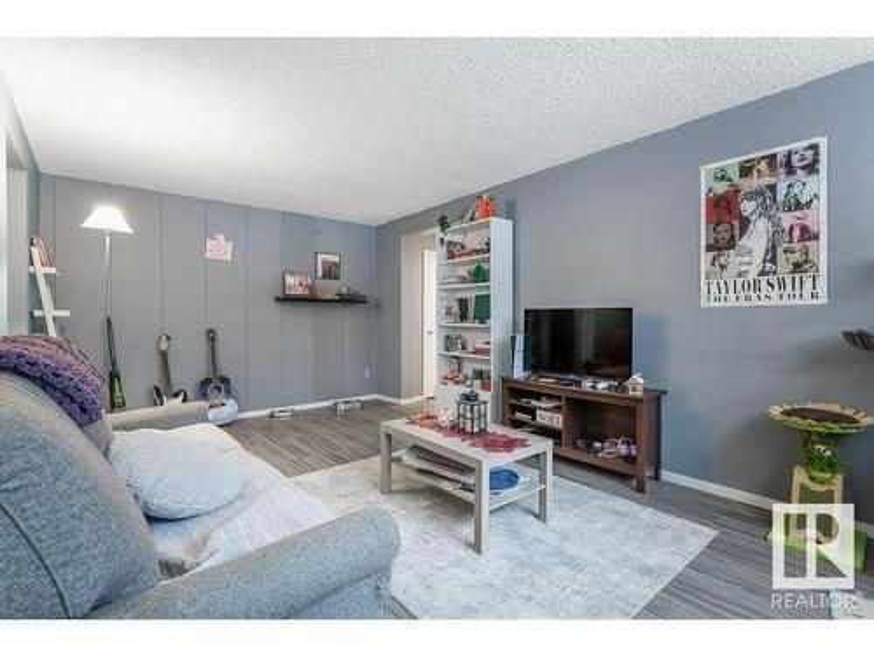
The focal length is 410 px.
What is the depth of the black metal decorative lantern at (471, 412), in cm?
226.2
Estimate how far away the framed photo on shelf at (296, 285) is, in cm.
482.6
